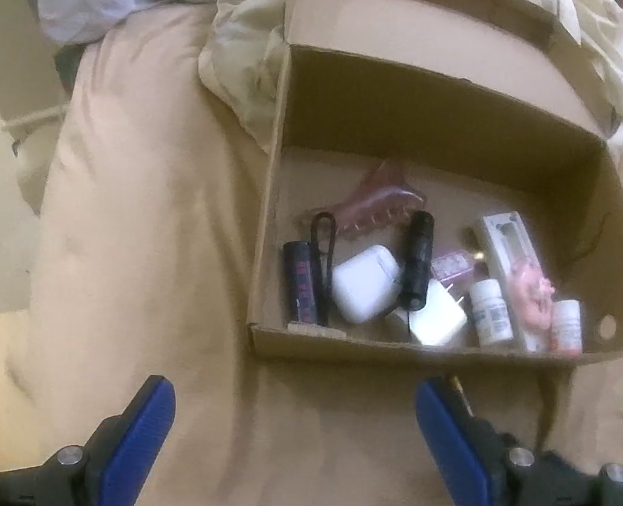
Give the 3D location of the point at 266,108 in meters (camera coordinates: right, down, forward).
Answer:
(-0.036, -0.120, 0.289)

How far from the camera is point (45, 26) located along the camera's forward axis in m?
0.278

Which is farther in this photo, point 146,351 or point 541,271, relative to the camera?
point 541,271

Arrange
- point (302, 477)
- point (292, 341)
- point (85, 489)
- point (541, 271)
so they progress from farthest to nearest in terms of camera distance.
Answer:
1. point (541, 271)
2. point (302, 477)
3. point (292, 341)
4. point (85, 489)

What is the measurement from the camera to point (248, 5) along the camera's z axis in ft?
1.028

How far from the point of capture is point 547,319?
24.5cm

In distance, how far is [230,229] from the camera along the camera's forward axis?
10.58 inches

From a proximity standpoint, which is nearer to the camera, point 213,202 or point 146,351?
point 146,351

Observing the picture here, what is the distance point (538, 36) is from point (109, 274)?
1.638 feet

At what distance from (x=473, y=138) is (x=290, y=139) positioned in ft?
0.498

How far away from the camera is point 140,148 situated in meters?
0.292

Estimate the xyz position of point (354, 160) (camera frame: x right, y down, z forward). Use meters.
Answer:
(0.037, -0.079, 0.310)

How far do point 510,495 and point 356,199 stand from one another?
0.792 feet

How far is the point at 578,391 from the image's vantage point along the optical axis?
0.250 metres

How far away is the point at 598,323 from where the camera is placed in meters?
0.242

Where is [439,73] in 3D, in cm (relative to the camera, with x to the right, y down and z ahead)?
(8.8, -12.4, 22.4)

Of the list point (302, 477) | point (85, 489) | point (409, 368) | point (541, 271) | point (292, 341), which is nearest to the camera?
point (85, 489)

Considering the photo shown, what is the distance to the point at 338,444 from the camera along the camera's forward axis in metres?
0.215

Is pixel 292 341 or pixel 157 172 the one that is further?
pixel 157 172

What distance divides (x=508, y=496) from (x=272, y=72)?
12.06 inches

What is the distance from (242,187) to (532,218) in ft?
0.897

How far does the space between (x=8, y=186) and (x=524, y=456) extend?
3.863 ft

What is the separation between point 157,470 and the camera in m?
0.190
